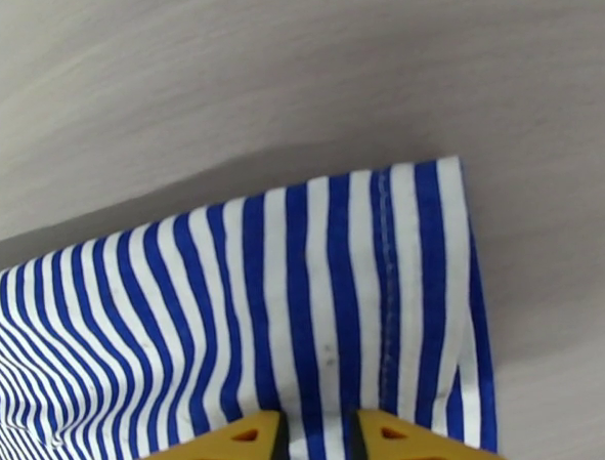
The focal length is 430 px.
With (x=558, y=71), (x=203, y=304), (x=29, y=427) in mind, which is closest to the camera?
(x=558, y=71)

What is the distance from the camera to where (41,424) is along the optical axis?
133 mm

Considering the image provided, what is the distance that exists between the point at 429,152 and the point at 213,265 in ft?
0.176

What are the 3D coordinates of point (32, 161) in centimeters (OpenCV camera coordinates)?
(-8.4, -2.0, 11.1)

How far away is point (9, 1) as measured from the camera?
0.328 feet

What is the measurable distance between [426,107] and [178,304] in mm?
73

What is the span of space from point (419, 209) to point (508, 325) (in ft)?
0.132

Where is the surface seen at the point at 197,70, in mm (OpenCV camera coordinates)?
(-25, -37, 94)

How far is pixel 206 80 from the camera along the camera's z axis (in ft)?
0.309

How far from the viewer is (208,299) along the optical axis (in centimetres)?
9.8

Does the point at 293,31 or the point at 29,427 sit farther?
the point at 29,427

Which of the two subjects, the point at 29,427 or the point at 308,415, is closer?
the point at 308,415

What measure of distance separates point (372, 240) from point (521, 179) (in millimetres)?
36

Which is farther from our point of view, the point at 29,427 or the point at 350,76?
the point at 29,427

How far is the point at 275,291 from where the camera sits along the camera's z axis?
9.2 centimetres

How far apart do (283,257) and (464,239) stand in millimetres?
38

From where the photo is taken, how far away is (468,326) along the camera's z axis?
9.2 centimetres

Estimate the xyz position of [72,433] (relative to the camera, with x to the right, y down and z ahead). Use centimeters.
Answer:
(-8.7, 7.6, 12.8)

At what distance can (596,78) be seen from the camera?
7.5cm

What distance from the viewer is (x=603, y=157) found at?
0.260 feet

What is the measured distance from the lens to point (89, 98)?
0.102 metres

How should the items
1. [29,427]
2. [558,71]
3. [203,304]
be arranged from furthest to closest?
[29,427], [203,304], [558,71]

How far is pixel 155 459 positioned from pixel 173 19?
0.096 meters
